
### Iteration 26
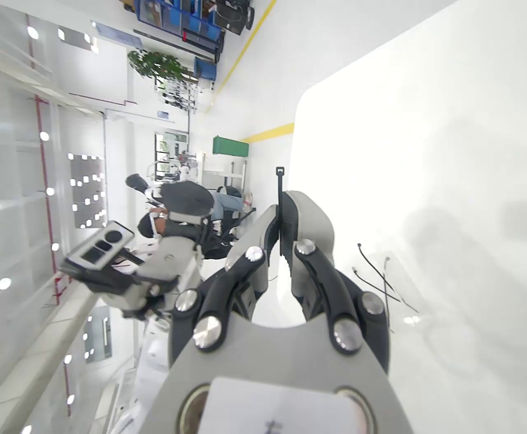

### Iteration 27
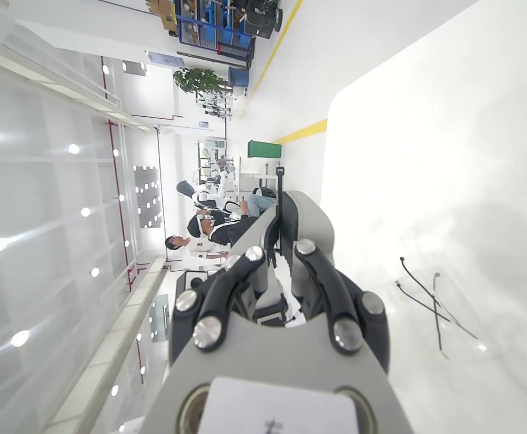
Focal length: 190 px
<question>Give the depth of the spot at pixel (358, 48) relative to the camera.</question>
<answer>1306 mm</answer>
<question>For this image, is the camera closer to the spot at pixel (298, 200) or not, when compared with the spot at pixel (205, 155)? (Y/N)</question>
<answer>Y</answer>
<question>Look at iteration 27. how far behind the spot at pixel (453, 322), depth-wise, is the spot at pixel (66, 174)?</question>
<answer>4056 mm</answer>
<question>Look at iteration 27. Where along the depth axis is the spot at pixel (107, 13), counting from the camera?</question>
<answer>3581 mm</answer>
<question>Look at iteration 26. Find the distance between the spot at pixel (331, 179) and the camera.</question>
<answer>374 mm</answer>
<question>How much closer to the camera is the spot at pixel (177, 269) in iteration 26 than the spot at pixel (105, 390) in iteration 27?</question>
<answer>3675 mm</answer>
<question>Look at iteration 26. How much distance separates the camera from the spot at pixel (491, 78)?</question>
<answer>184 mm</answer>
